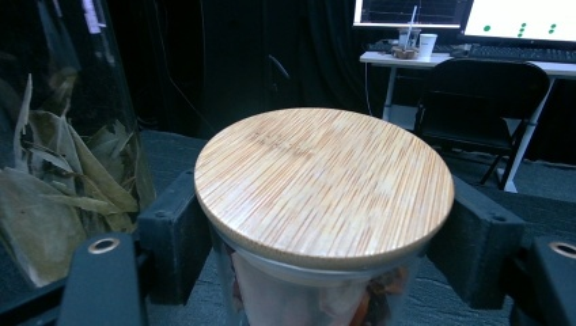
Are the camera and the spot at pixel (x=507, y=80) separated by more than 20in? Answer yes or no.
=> Yes.
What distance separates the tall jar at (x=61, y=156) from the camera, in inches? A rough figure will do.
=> That's 4in.
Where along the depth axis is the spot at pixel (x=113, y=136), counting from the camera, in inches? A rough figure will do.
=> Close to 5in.
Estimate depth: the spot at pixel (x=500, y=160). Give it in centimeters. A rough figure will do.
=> Approximately 185cm.
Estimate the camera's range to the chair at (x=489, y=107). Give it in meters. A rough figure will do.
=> Somewhere near 1.55m.
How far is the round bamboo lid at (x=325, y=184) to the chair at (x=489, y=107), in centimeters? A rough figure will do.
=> Estimated: 185cm.
